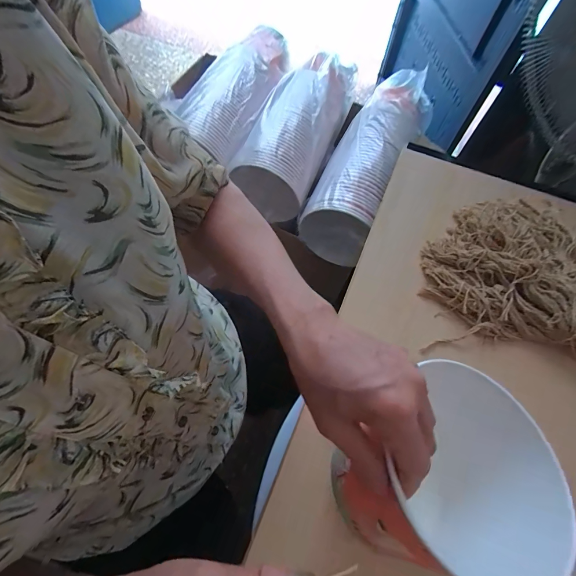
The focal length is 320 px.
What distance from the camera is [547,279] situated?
44.5cm

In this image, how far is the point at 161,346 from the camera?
24.1 cm

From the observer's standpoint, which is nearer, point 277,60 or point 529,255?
point 529,255

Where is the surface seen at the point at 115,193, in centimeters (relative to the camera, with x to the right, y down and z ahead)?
(-10.0, -5.5, 18.7)

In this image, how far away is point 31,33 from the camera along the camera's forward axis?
14.7 cm

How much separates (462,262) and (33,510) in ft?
1.728

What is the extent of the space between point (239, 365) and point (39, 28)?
417 mm

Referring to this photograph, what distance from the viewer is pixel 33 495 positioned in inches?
7.45

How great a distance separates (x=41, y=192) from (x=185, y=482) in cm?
35.0

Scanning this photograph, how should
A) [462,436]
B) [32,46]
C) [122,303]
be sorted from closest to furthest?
[32,46] < [122,303] < [462,436]

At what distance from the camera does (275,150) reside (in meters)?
0.638

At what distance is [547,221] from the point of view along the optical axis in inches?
20.51

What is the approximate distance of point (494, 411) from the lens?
30.1cm

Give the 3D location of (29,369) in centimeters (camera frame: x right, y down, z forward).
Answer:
(-13.8, 4.4, 17.3)

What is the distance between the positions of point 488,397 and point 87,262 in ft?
1.134

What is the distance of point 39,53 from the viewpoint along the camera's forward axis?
14.9 centimetres

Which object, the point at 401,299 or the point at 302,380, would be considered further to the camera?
the point at 401,299

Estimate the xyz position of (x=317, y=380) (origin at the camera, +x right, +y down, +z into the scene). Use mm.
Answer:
(20, 63, 219)

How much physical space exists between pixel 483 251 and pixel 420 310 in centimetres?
12.8

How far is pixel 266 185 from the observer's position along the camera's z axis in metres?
0.651

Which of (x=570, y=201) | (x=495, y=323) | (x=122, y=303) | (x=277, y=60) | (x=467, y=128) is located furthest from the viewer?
(x=467, y=128)

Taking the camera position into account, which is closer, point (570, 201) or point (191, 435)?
point (191, 435)

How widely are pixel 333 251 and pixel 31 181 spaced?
558mm
